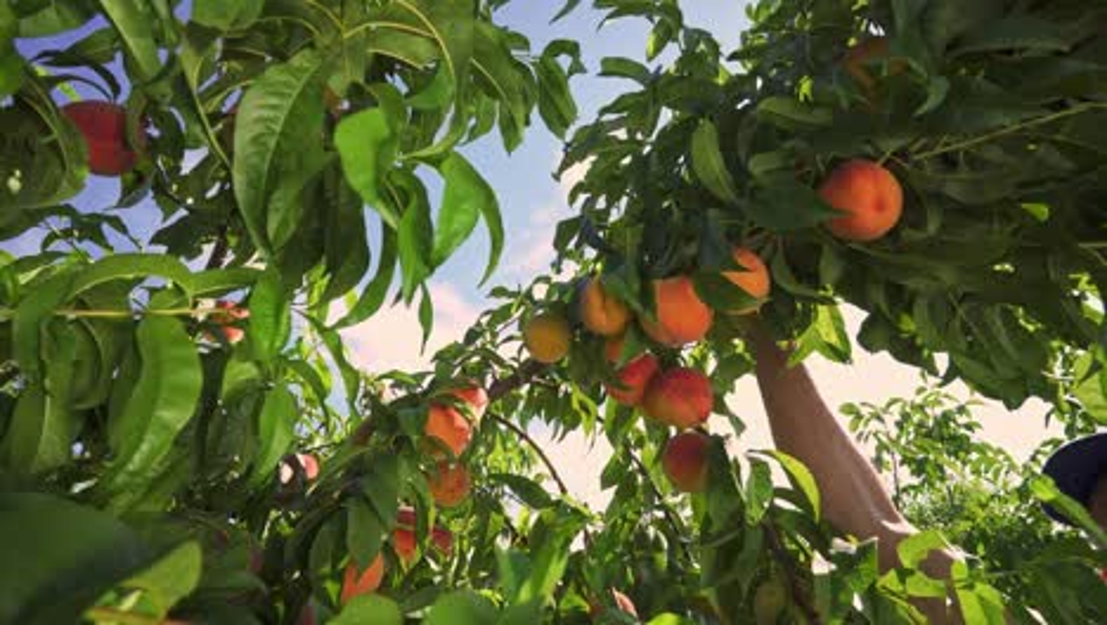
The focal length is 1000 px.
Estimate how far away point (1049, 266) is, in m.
0.914
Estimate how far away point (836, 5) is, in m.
0.982
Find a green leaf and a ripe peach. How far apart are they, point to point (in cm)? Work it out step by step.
Green leaf: pixel (277, 147), depth: about 56.8 cm
Ripe peach: pixel (862, 200), depth: about 86.3 cm
Offset across the image: about 42.3 cm
Depth offset = 86.3 - 56.8 = 29.5 cm
Total distance = sqrt(offset across the image^2 + depth offset^2) = sqrt(42.3^2 + 29.5^2) = 51.6 cm
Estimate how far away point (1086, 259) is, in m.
0.896
